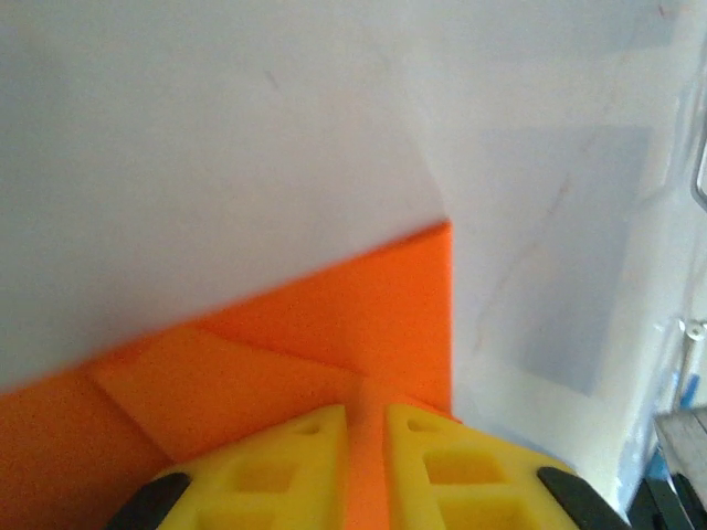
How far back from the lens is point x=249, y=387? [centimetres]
Around 7.2 centimetres
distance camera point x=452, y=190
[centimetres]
Around 10.4 centimetres
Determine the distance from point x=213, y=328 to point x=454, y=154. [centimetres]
Around 6.7 centimetres
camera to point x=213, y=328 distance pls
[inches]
Around 2.6 inches
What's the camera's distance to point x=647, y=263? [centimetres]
Around 25.0 centimetres
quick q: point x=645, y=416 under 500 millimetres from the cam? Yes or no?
Yes
